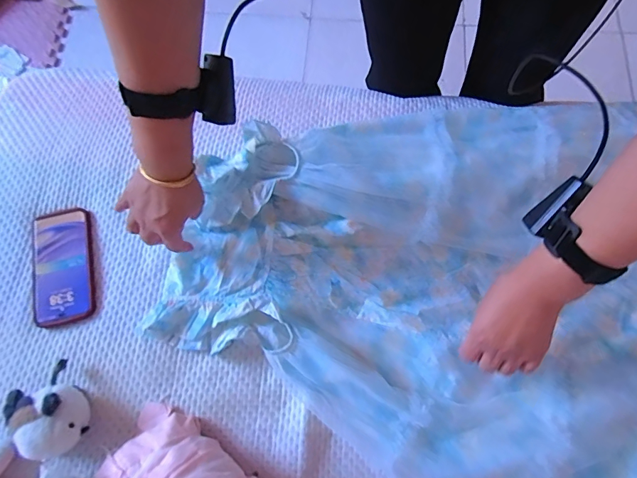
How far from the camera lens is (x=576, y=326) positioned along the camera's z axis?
1.830 feet

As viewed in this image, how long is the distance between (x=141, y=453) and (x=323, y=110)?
21.45 inches

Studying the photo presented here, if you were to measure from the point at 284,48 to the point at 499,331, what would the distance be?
1250 mm

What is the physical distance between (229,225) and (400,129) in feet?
0.98

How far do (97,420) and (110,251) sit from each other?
234mm

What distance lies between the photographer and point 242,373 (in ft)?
1.82

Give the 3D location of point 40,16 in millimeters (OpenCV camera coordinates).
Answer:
(-964, -777, 1479)

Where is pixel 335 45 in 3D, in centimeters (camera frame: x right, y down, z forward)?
(6.7, -71.0, 146.8)

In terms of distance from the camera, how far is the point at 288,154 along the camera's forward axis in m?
0.62

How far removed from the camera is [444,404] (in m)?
0.51

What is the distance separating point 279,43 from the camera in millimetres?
1364

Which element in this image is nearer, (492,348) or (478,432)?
(492,348)

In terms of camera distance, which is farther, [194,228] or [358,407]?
[194,228]

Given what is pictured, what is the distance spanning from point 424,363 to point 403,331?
50 mm

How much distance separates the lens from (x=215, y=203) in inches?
23.44

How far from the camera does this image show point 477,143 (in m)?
0.60

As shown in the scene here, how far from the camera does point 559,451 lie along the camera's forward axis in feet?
1.47

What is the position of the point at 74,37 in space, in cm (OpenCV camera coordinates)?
(-82.9, -69.0, 144.2)

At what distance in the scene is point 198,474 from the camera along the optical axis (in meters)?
0.45

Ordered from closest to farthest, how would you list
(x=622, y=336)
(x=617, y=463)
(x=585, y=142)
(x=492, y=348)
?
(x=492, y=348) → (x=617, y=463) → (x=622, y=336) → (x=585, y=142)

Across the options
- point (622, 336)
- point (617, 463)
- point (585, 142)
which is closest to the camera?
point (617, 463)

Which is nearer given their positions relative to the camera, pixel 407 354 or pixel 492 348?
pixel 492 348

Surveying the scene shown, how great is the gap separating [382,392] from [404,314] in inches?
4.19
